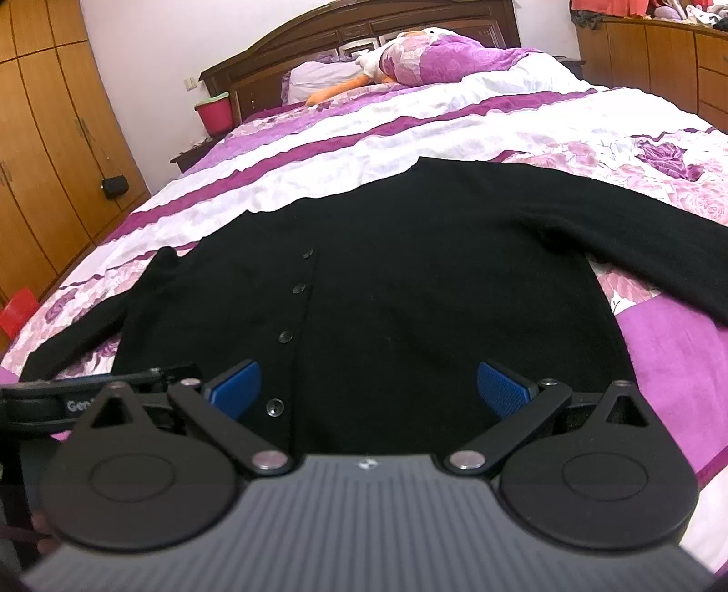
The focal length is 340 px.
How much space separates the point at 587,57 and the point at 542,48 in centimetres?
33.0

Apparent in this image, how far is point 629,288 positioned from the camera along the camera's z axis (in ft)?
0.64

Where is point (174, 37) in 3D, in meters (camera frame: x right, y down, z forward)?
(-1.400, -1.744, 1.646)

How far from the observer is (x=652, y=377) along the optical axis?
0.482 ft

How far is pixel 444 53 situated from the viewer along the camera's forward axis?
3.026 ft

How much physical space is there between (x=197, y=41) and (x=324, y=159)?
217.1cm

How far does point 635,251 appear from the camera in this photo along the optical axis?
0.21 meters

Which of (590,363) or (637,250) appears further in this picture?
(637,250)

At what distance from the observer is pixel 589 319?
187 millimetres

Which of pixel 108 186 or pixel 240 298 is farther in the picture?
pixel 108 186

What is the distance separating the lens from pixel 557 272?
226 mm

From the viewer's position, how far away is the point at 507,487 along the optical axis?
0.152 ft

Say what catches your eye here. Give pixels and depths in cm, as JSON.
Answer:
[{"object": "lowest button", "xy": [275, 407], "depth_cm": 20.4}]

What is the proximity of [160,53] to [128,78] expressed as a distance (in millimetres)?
372

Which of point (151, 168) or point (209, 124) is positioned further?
point (151, 168)

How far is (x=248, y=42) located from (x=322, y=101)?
1001 millimetres

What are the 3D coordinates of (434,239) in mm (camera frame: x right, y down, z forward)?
(57, -37, 292)

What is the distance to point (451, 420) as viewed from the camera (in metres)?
0.17
